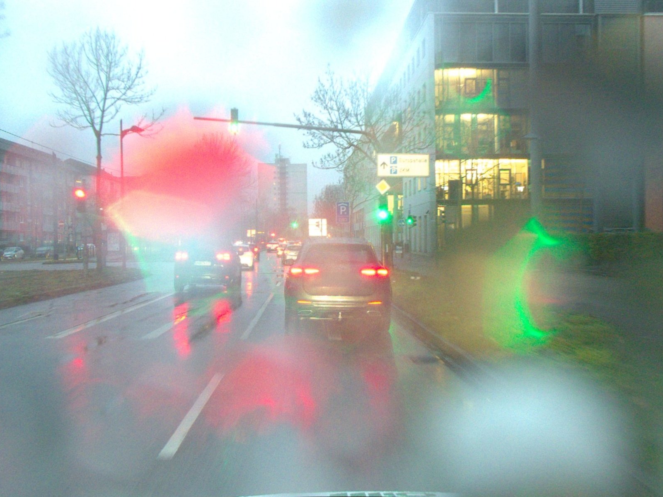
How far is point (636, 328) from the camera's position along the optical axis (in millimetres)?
9707

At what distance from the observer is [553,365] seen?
7.13m

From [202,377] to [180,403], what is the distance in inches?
39.0

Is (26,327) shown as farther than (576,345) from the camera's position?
Yes

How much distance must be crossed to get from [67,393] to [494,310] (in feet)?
24.4

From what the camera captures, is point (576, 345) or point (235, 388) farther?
point (576, 345)

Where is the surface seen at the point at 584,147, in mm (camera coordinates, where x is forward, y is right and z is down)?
(49534, 18931, -7193)

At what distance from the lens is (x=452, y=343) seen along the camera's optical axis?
9.55 metres

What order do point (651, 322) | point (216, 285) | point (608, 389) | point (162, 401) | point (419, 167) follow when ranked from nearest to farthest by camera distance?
1. point (608, 389)
2. point (162, 401)
3. point (651, 322)
4. point (216, 285)
5. point (419, 167)

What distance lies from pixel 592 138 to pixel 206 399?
173 feet

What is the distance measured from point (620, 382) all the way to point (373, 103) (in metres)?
19.6

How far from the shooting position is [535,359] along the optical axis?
292 inches

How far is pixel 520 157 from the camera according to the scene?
24246mm

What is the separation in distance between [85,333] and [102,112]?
1843 centimetres

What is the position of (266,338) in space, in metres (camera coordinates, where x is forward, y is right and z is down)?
(10.54, -1.02, 1.35)

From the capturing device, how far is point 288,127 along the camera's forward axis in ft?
81.1

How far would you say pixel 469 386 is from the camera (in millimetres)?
7327

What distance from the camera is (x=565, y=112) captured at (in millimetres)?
53107

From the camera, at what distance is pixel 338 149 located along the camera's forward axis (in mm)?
24918

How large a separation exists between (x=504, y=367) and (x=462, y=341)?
196cm

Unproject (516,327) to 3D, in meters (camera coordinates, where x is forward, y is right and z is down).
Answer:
(9.79, 2.72, 1.12)

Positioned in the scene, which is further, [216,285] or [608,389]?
[216,285]

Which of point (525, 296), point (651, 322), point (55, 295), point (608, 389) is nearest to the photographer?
point (608, 389)
